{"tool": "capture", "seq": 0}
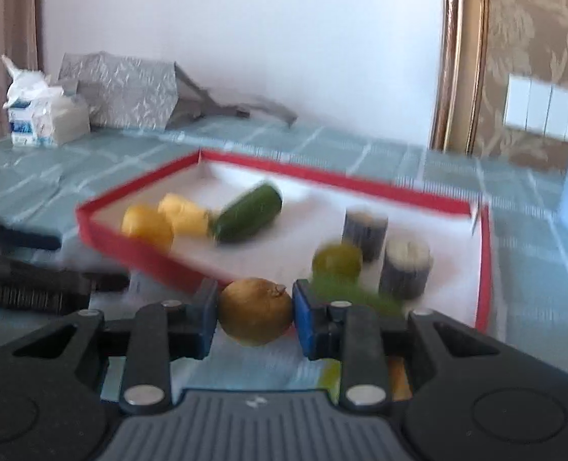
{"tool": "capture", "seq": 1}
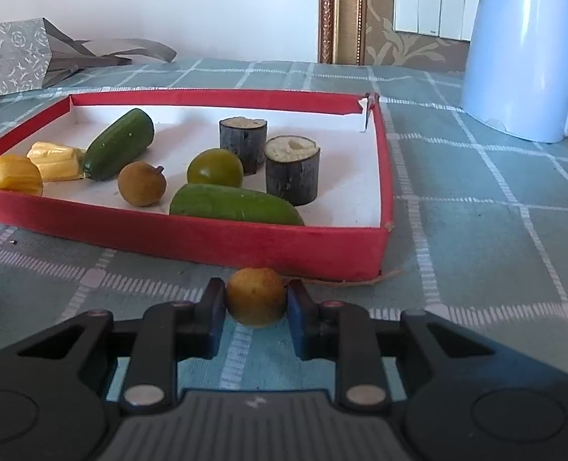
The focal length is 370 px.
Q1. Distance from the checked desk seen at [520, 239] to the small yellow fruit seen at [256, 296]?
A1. 19.2 cm.

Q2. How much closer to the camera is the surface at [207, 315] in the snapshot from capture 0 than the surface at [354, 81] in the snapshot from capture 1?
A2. 38.9 cm.

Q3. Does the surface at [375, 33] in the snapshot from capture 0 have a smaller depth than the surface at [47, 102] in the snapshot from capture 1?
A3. Nope.

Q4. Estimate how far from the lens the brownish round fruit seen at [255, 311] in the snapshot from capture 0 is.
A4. 12.3 cm.

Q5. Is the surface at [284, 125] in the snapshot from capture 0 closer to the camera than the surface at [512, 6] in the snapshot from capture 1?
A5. Nope.

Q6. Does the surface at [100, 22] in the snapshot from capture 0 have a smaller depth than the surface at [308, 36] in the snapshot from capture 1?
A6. Nope.

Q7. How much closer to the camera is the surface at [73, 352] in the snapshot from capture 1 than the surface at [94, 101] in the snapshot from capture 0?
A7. 53.7 cm.

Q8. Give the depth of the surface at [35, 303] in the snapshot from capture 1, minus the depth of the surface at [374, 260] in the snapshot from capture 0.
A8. -12.9 cm.

